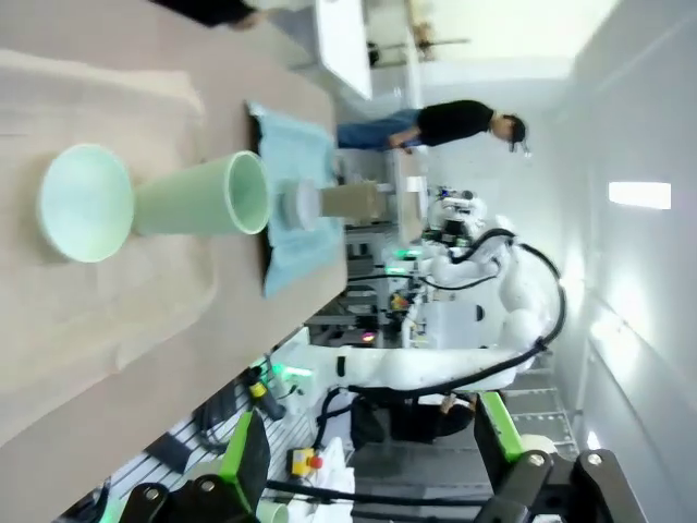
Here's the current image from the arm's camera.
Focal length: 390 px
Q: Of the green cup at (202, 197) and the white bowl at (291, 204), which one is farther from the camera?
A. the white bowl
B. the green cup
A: A.
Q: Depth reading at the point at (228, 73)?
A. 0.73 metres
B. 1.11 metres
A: A.
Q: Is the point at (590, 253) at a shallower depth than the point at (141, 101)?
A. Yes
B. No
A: B.
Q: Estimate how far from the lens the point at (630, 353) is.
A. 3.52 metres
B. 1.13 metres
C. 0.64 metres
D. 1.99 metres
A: A.
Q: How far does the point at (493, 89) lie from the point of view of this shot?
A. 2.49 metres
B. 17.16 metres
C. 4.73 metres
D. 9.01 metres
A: C.
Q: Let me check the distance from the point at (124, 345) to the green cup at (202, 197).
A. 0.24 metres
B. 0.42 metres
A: A.
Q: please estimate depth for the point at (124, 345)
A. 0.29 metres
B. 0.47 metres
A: B.
